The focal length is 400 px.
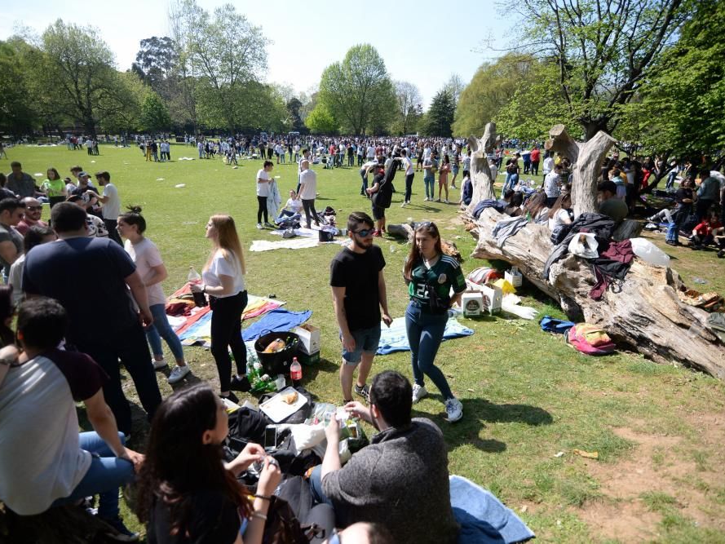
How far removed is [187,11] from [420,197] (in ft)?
146

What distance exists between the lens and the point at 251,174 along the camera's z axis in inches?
980

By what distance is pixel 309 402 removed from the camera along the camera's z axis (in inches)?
169

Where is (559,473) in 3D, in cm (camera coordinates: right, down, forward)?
(174, 179, 356)

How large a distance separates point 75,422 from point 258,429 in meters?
1.70

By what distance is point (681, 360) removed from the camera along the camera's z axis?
5.01 meters

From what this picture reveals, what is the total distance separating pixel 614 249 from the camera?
20.9ft

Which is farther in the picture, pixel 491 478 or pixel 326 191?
pixel 326 191

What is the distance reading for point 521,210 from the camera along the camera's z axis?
1107 cm

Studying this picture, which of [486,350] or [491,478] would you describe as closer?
[491,478]

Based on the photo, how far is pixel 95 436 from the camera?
2939mm

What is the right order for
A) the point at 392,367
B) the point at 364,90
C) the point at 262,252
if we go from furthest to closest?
the point at 364,90, the point at 262,252, the point at 392,367

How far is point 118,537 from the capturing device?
9.03ft

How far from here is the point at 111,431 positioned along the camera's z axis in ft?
8.67

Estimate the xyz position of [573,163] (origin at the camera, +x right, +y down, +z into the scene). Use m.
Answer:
(5.21, -2.68, 9.88)

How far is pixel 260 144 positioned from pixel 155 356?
32.8 m

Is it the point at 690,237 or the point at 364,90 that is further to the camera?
the point at 364,90

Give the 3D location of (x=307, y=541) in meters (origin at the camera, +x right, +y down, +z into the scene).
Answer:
(-0.31, 1.53, 2.29)

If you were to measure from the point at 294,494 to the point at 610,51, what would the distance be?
18.4 meters

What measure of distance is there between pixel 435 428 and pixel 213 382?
11.1 feet

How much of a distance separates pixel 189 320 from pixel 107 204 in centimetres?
383

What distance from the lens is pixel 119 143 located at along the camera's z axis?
51.2 m

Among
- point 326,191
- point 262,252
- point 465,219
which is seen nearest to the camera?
point 262,252
